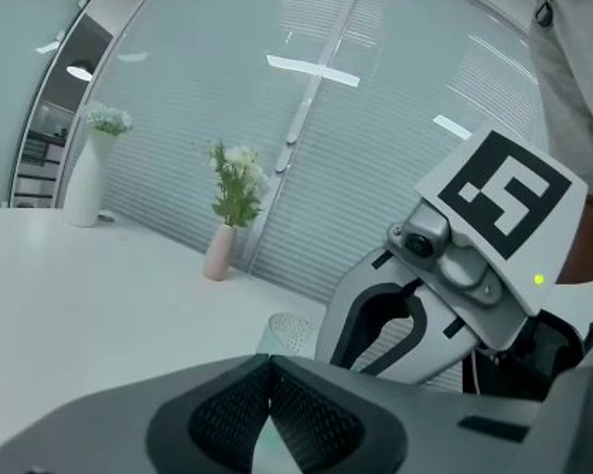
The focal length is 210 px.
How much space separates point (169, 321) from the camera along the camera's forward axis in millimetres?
253

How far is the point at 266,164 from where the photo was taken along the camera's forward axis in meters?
0.66

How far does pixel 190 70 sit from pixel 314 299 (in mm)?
976

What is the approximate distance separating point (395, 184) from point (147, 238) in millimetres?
757

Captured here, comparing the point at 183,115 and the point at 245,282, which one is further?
the point at 183,115

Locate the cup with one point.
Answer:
(290,330)

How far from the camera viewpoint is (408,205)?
2.140ft

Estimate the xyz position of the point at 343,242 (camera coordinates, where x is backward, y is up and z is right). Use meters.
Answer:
(-0.659, -0.017, 0.144)

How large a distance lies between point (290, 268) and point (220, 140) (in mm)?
486

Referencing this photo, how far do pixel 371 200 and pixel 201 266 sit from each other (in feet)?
1.74

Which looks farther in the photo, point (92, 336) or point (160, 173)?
point (160, 173)

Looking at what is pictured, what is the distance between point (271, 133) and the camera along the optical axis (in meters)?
0.66

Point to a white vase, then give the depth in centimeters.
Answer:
[85,181], 35.6 centimeters

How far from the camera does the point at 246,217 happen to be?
1.568 feet

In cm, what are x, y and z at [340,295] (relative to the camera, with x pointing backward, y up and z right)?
(-15.0, -4.1, 3.2)

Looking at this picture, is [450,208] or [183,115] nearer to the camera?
[450,208]

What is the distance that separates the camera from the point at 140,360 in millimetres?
169

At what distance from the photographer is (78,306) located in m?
0.18

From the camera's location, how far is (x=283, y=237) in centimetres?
66.3
